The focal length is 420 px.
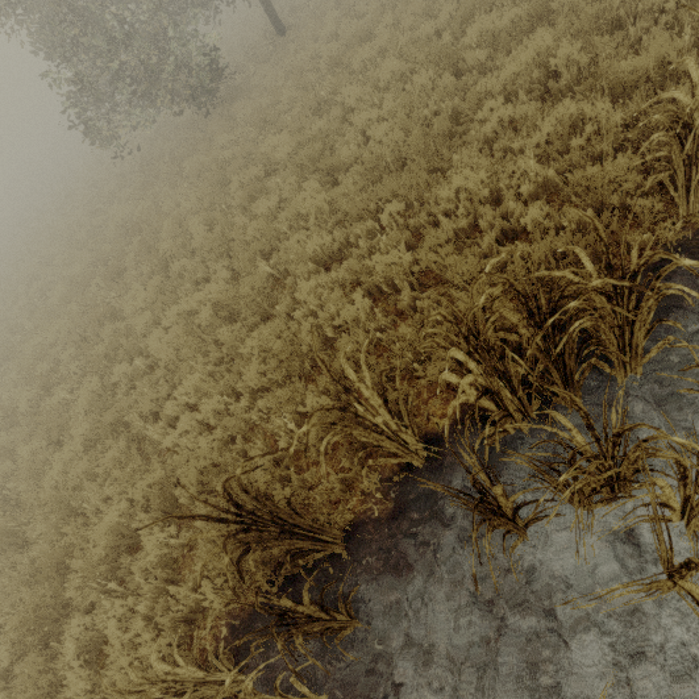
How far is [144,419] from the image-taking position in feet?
23.9

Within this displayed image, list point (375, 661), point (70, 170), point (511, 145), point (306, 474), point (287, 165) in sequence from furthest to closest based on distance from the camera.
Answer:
point (70, 170) → point (287, 165) → point (511, 145) → point (306, 474) → point (375, 661)

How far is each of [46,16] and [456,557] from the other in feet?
62.7

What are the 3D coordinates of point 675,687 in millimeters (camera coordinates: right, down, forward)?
(2071, 2138, 2586)

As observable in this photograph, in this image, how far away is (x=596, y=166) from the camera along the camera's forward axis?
4.16m

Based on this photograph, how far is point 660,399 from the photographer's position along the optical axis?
3.38m

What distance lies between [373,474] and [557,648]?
212cm

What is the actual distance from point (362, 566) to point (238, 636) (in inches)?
61.4

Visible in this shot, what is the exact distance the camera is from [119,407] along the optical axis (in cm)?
744

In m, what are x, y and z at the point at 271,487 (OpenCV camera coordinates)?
(-0.89, 1.61, 4.98)

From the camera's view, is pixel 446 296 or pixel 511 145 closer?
pixel 446 296

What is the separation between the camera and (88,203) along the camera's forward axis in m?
21.2

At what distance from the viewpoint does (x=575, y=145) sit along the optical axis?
477 centimetres

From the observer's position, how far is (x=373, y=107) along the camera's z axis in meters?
8.64

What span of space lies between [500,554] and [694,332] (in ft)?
8.31

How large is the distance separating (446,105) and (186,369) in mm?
6307

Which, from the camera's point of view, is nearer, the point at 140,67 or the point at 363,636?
the point at 363,636

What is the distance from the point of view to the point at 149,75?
1499cm

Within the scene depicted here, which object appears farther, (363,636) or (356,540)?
(356,540)

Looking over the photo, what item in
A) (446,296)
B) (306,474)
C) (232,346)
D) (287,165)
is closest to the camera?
(306,474)

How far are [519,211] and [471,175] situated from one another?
771 mm

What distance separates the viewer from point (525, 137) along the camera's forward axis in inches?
219
